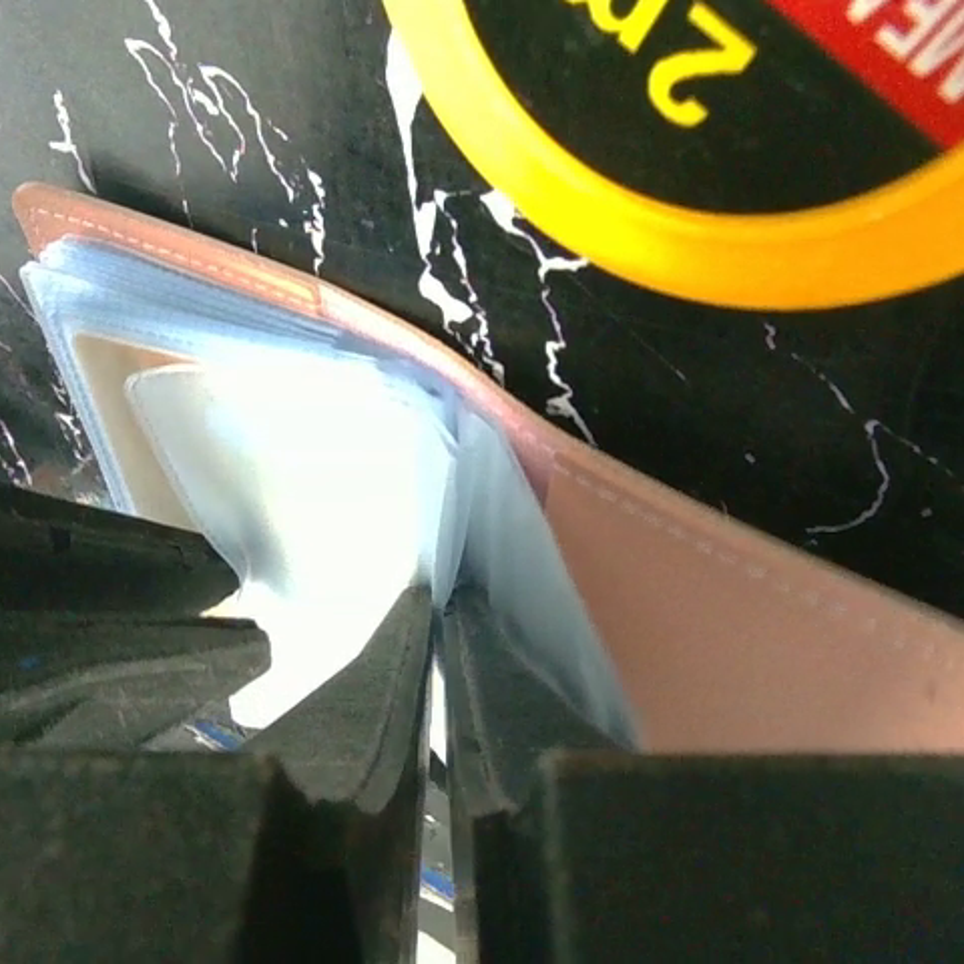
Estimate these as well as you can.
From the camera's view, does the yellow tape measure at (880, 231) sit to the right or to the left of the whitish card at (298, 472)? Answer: Right
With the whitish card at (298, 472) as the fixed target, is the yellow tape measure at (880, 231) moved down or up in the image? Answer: Down
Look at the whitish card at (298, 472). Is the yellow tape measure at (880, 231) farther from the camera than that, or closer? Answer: Closer
